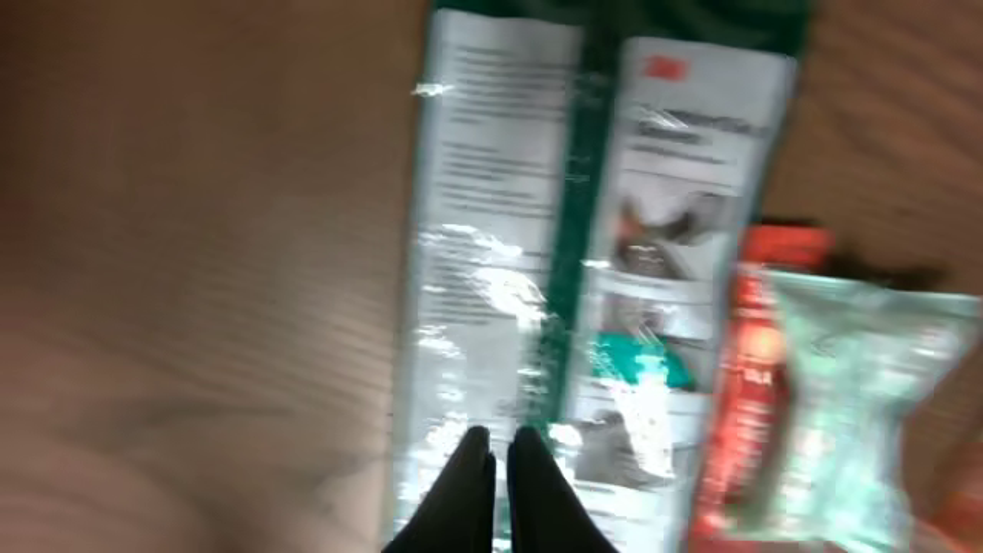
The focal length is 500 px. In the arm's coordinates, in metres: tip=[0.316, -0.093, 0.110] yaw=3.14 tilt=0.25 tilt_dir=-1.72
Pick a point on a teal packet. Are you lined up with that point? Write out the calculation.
Teal packet: at (879, 340)
Going straight down, the gripper lands at: (483, 305)
Gap right in the picture ≈ 0.171 m
Gap up in the picture ≈ -0.016 m
Picture right, in the arm's axes = (cos(yaw), sin(yaw)) = (cos(3.14), sin(3.14)) = (-1.000, 0.002)
Picture up, in the arm's axes = (-sin(yaw), cos(yaw)) = (-0.002, -1.000)
Move = gap right × picture right + gap up × picture up = 0.171 × (-1.000, 0.002) + (-0.016) × (-0.002, -1.000) = (-0.171, 0.016) m
Target = tip + move = (0.316, -0.093) + (-0.171, 0.016) = (0.145, -0.077) m
Length of the move = √((-0.171)² + 0.016²) = 0.172 m
Lined up (within 0.02 m)? 0.172 ≥ 0.02, so no
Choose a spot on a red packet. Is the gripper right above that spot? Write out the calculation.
Red packet: at (779, 246)
Going straight down, the gripper lands at: (483, 305)
Gap right in the picture ≈ 0.123 m
Gap up in the picture ≈ 0.024 m
Picture right, in the arm's axes = (cos(yaw), sin(yaw)) = (cos(3.14), sin(3.14)) = (-1.000, 0.002)
Picture up, in the arm's axes = (-sin(yaw), cos(yaw)) = (-0.002, -1.000)
Move = gap right × picture right + gap up × picture up = 0.123 × (-1.000, 0.002) + 0.024 × (-0.002, -1.000) = (-0.123, -0.024) m
Target = tip + move = (0.316, -0.093) + (-0.123, -0.024) = (0.193, -0.117) m
Length of the move = √((-0.123)² + (-0.024)²) = 0.125 m
Lined up (within 0.02 m)? 0.125 ≥ 0.02, so no
